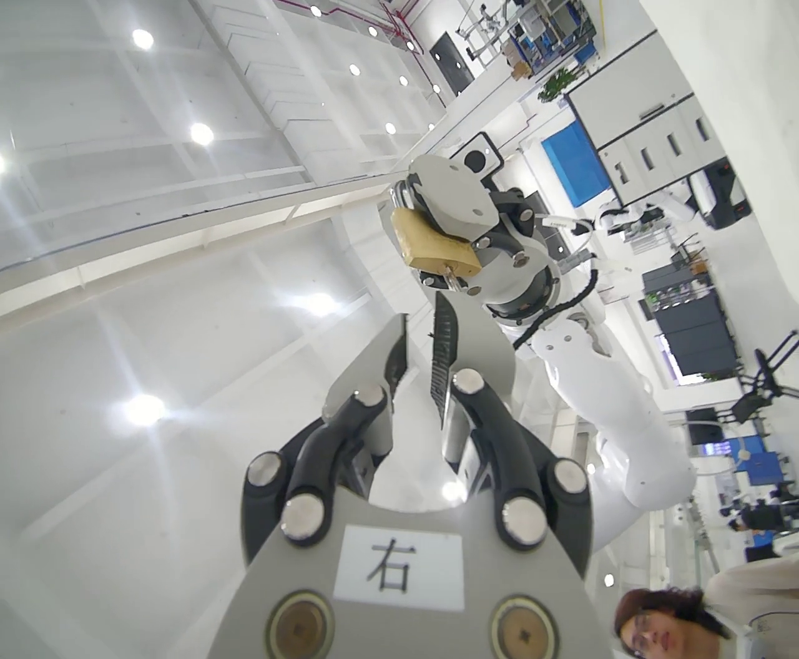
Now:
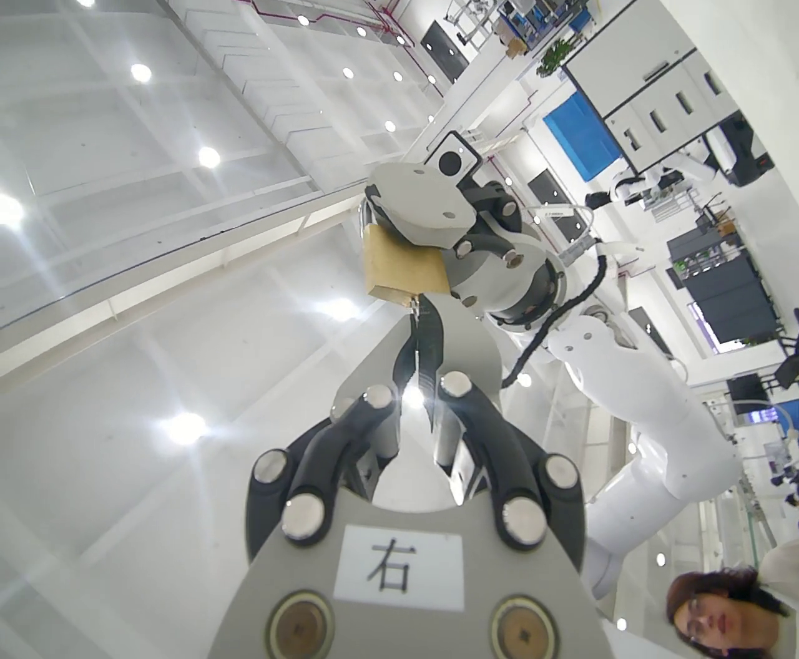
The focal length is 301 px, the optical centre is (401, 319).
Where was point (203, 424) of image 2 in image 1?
[162, 407]
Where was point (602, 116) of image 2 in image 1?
[596, 147]
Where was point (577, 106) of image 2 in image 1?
[574, 134]
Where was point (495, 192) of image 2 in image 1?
[516, 198]
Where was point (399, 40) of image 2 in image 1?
[409, 45]
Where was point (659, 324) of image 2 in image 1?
[627, 350]
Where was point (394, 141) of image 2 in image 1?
[393, 143]
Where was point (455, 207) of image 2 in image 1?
[484, 206]
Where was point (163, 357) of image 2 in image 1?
[129, 334]
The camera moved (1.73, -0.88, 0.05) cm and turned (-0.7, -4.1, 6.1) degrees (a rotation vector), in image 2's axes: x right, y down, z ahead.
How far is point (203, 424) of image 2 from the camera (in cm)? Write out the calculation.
In image 1: (162, 407)
Lens distortion: too large to triangulate
Estimated depth: about 249.3 cm
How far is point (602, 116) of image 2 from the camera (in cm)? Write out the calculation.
In image 1: (596, 147)
Lens distortion: too large to triangulate
Estimated depth: about 148.1 cm
